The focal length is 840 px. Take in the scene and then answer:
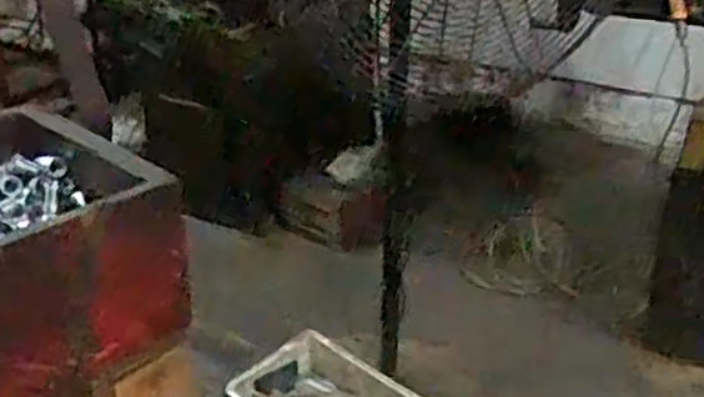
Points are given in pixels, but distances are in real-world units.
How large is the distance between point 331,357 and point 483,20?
136.7cm

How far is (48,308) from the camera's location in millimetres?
591

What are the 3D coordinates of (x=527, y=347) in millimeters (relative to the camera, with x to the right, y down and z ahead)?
(462, 398, 2282)

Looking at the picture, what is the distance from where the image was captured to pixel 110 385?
0.659 meters

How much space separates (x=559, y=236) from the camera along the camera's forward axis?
90.41 inches

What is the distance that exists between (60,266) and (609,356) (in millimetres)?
1913

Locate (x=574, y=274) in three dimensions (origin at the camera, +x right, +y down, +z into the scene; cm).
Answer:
(59.1, 20.2, 230.3)

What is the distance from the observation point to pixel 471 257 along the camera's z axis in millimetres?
2489

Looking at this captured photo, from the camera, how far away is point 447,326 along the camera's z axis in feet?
7.693

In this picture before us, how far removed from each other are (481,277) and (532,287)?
14.2 cm

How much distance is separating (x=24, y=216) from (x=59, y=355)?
144 mm

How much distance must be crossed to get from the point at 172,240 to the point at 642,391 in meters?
1.787

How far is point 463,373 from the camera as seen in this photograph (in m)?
2.259

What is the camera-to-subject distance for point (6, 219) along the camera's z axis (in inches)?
26.95

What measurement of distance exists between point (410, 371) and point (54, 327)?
173.8 cm

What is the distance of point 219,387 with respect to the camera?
0.915 m

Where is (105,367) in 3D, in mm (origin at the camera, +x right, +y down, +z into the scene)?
(-194, 132, 644)

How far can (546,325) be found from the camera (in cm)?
228.8
